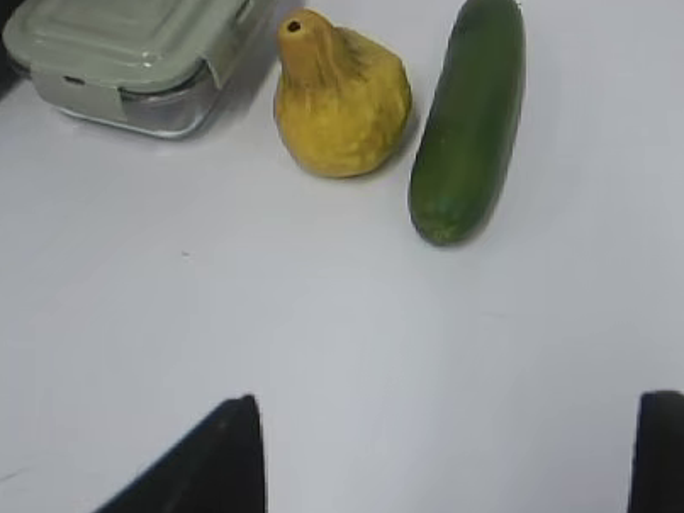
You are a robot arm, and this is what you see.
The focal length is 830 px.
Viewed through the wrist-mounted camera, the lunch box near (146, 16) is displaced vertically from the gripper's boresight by 0.019 metres up.
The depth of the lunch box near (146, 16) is 0.406 metres.
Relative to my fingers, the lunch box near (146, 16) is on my left.
